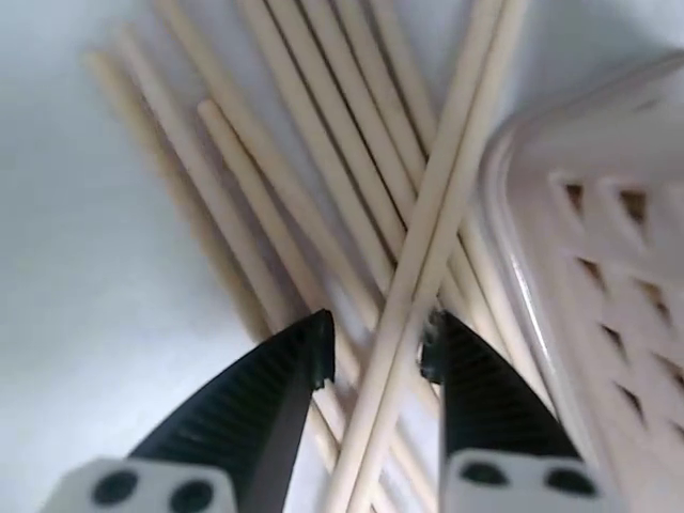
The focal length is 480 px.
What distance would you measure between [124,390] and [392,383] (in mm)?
77

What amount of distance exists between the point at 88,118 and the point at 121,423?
85mm

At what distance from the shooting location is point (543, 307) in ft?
0.52

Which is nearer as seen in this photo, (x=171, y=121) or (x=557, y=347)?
(x=171, y=121)

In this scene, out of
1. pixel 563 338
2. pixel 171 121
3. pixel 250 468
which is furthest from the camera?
pixel 563 338

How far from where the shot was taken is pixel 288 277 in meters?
0.14

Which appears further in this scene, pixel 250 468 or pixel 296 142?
pixel 296 142

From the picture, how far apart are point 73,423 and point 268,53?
0.376ft

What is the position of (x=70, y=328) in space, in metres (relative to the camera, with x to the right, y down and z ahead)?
(-0.071, 0.021, 0.130)

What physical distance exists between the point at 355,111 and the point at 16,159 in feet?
0.28

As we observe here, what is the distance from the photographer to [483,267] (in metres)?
0.15

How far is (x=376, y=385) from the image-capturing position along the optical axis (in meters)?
0.15

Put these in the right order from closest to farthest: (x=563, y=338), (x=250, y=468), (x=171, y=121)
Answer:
(x=250, y=468), (x=171, y=121), (x=563, y=338)

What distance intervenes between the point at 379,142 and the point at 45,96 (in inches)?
3.32

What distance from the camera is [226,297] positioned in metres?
0.14

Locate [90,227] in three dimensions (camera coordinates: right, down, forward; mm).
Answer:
(-63, -6, 125)

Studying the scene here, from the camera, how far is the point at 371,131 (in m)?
0.14

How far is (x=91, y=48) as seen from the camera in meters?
0.12

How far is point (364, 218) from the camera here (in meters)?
0.14

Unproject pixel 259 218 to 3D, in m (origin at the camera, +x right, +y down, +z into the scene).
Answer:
(-0.021, -0.008, 0.134)

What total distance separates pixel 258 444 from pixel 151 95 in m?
0.09

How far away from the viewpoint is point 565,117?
0.14 m
